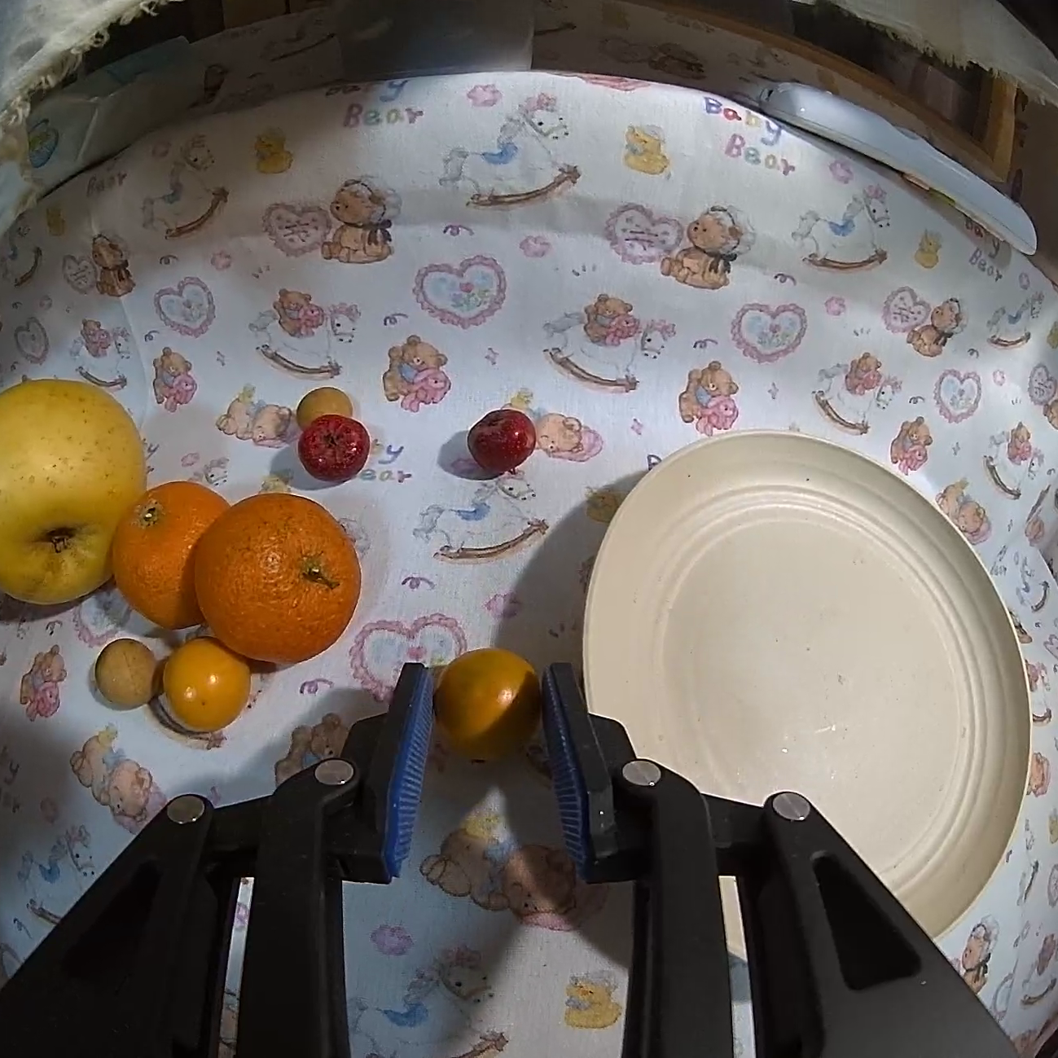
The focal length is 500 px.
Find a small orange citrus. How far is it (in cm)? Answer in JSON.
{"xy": [487, 713], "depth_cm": 11.4}
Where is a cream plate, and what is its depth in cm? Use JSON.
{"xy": [853, 814], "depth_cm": 10.9}
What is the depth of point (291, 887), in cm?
5.0
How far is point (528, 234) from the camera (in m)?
0.158
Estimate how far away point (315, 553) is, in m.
0.130
